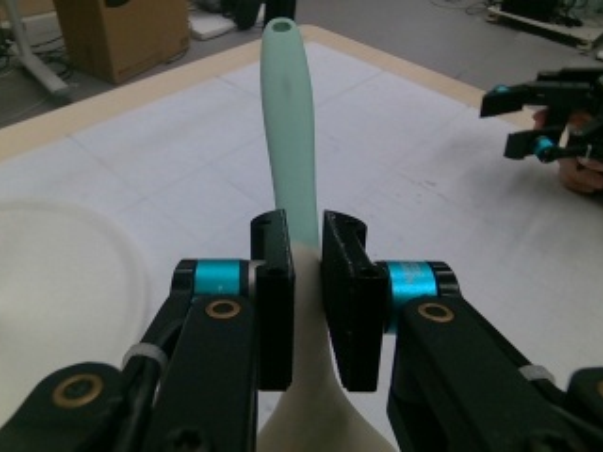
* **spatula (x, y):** column 287, row 121
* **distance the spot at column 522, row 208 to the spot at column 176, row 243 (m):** 0.318
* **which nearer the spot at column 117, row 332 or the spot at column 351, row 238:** spot at column 351, row 238
